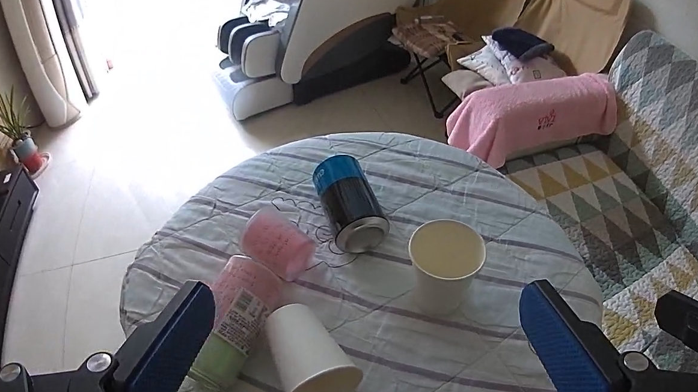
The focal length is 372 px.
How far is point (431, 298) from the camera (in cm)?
35.1
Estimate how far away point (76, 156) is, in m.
1.704
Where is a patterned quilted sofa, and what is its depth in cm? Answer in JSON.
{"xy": [673, 201], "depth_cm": 89.3}
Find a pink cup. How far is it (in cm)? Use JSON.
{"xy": [276, 242], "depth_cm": 38.5}
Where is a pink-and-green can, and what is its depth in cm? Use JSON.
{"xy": [231, 332], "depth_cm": 30.1}
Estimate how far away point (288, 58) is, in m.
1.717
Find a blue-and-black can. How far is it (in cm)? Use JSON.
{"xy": [351, 205], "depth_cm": 41.9}
